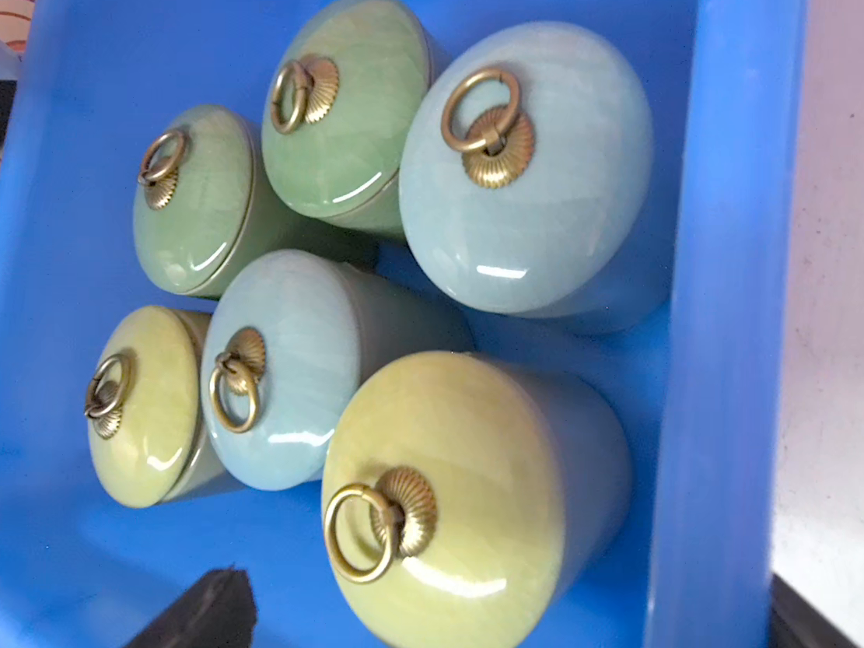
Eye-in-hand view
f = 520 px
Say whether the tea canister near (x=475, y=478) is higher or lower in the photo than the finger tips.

higher

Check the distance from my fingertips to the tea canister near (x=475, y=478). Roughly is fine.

2 in

